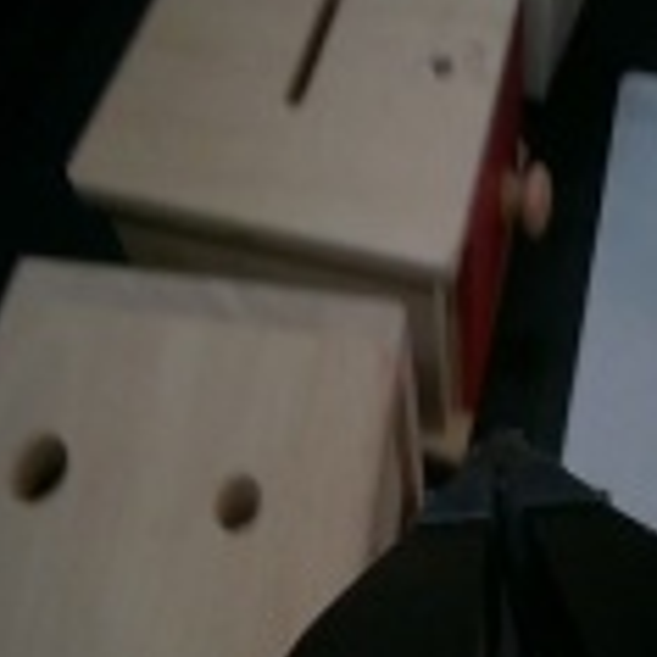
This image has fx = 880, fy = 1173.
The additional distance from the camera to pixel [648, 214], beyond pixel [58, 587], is 18.3 centimetres.
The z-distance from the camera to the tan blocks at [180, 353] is 26.1 centimetres.
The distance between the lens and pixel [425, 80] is 33.8 centimetres.
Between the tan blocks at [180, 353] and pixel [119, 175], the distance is 9.3 centimetres.
